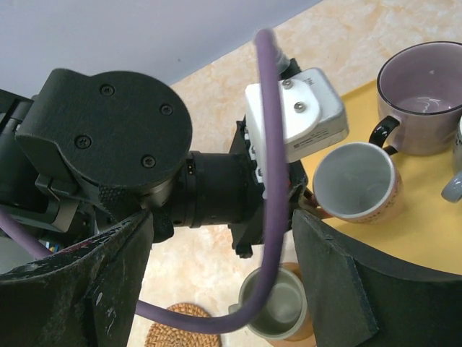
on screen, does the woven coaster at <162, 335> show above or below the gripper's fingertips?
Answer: In the photo, the woven coaster at <162, 335> is below the gripper's fingertips.
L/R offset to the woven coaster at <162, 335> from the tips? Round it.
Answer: Close to 0.08 m left.
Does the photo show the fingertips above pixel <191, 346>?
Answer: Yes.
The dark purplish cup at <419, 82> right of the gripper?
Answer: Yes.
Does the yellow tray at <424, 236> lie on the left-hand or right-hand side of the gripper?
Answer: Right, I think.
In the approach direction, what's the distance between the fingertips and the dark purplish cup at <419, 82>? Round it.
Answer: I'd say 0.20 m.
